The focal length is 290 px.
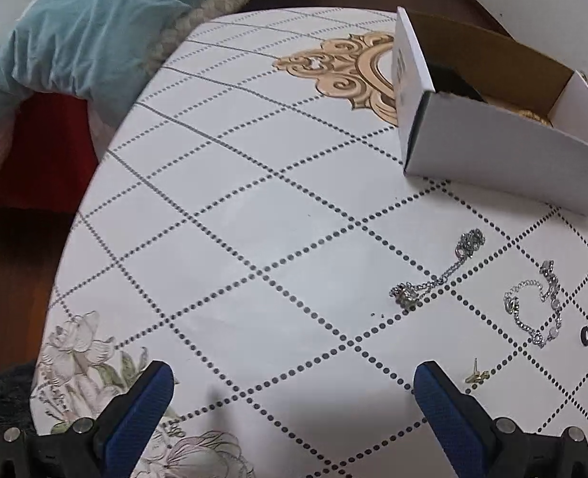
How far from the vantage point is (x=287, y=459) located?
119mm

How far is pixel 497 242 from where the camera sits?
154mm

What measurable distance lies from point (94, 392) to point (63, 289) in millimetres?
87

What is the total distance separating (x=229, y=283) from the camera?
0.162 m

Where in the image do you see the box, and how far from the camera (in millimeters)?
(505, 144), 128 millimeters

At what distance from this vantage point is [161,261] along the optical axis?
0.570ft

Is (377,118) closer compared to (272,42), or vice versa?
(377,118)

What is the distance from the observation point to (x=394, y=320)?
14.4cm

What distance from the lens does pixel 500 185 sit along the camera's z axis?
162mm

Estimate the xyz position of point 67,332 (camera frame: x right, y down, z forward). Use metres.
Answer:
(-0.168, 0.063, 0.161)

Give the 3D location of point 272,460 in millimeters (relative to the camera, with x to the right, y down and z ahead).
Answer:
(-11, 114, 120)

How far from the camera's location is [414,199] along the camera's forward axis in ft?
0.563

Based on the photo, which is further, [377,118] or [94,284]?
[377,118]

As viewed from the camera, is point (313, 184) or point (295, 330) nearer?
point (295, 330)

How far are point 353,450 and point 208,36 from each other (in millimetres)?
436

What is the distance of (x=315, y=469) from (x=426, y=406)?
0.235 feet

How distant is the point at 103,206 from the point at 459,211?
26.1 centimetres

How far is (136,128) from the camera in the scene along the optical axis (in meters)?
0.235
